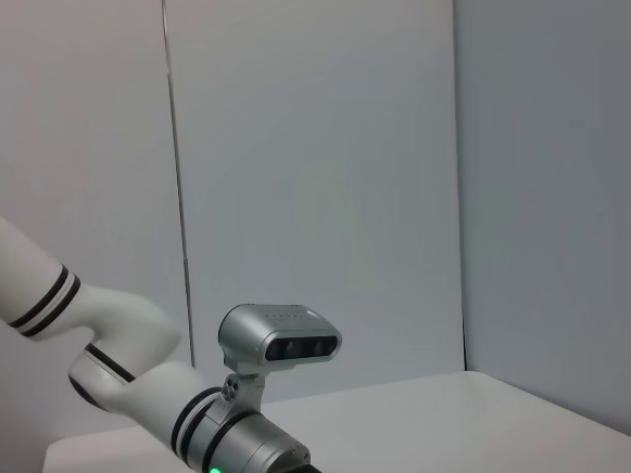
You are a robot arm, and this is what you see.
**what depth is point <504, 37> at
Round it. Tell me briefly.**
Looks like 83 centimeters.

**Say which is nearer to the lens: point <576, 318> or point <355, 372>. Tell me briefly.**
The nearer one is point <576, 318>.

**Estimate the camera's range to point <598, 60>. Round it. Tell me briefly.**
Roughly 70 centimeters from the viewpoint.

**How far back from the lens is point <222, 424>? Round it. Tell me briefly.**
47 centimeters from the camera.

**Find the distance between point <299, 284> and the camera. Round it. Tell me briefly.**
Maybe 88 centimeters.

**How far from point <147, 243> is point <504, 37>? Round it. Tell me briefly.**
Best guess: 51 centimeters.

**What's the distance to point <147, 243> from the camera position? Round it. Tell me briefly.**
Around 81 centimeters.

**If you measured straight from point <299, 284> to point <598, 60> with a ruler, what would you get? Round it. Tell me briefly.**
Around 45 centimeters.

